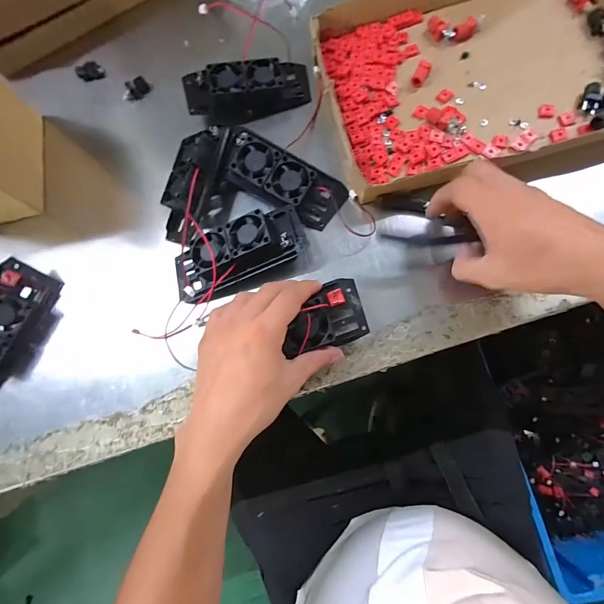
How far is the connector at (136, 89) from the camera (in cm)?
40.3
